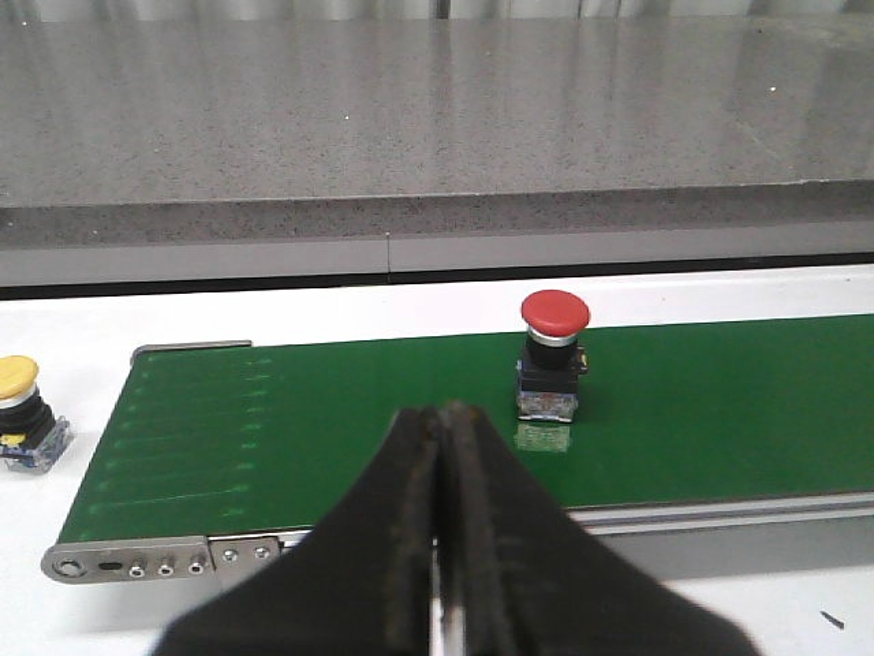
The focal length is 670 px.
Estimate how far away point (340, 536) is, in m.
0.07
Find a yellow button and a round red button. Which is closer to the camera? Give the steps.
Yellow button: pixel (19, 369), depth ~ 43.0 cm
Round red button: pixel (556, 313), depth ~ 36.6 cm
Comparison: 36.6 < 43.0
Closer to the camera: round red button
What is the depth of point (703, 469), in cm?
36.7
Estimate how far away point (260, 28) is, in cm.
105.3
